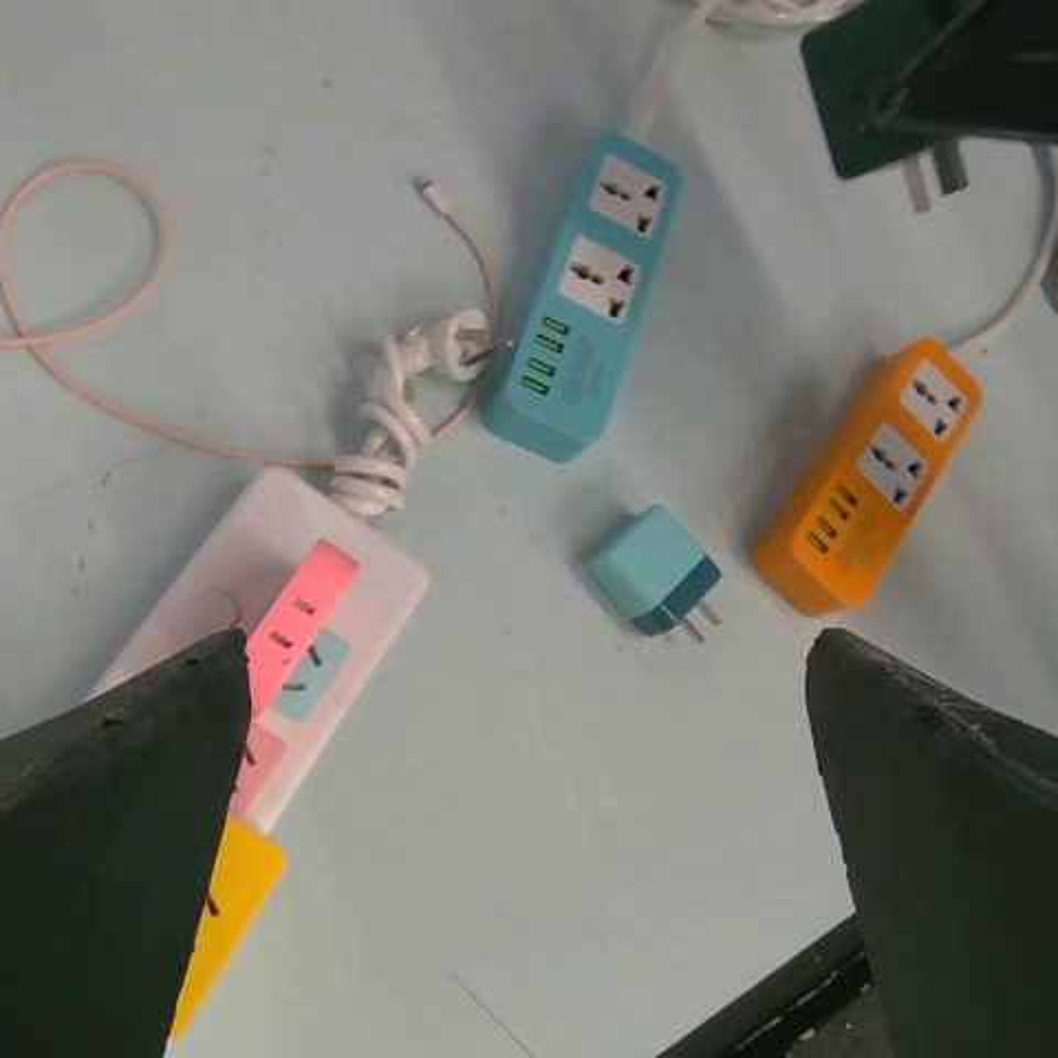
the white power strip at <221, 596> or the orange power strip at <829, 541> farther away:
the orange power strip
the orange power strip at <829, 541> width (real):
5.6 cm
